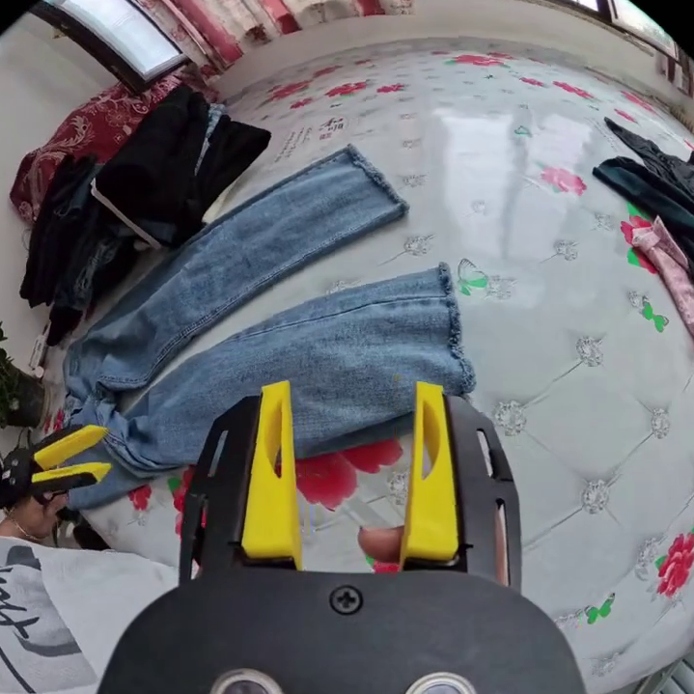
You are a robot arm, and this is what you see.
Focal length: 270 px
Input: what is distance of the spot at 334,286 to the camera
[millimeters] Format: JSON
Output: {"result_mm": 349}
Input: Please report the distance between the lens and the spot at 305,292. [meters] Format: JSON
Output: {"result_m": 0.360}
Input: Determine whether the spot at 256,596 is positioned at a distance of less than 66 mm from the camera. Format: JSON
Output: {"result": true}
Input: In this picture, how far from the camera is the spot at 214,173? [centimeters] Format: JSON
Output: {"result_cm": 49.0}
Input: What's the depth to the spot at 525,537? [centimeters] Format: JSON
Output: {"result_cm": 17.3}
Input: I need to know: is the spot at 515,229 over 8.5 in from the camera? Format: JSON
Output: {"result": true}
